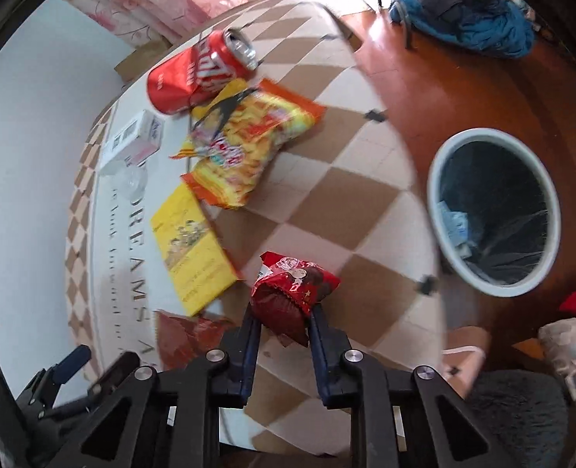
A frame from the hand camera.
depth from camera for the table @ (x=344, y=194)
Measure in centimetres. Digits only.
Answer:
14.8
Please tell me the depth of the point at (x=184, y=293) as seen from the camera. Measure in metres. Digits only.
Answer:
0.165
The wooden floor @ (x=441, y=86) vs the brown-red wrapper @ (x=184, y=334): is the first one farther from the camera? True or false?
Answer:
true
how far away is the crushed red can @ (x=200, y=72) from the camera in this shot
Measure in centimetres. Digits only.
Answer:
16.9
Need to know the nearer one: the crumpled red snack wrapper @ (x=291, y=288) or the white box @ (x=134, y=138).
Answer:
crumpled red snack wrapper
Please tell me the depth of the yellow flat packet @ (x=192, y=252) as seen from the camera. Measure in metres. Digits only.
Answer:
0.169
